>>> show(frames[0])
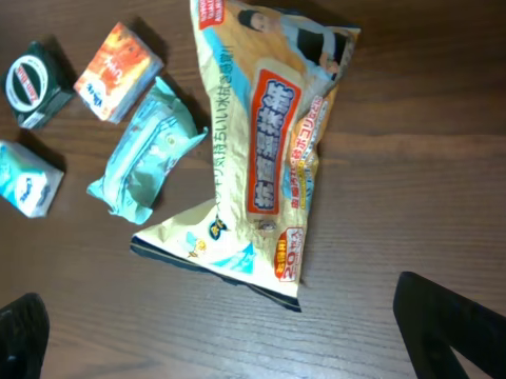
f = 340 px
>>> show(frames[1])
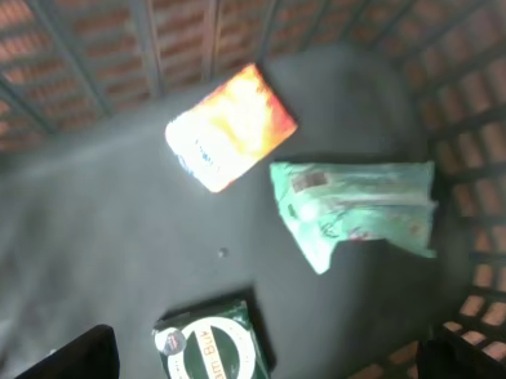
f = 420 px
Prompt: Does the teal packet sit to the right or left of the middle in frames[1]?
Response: Right.

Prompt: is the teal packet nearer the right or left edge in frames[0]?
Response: Left.

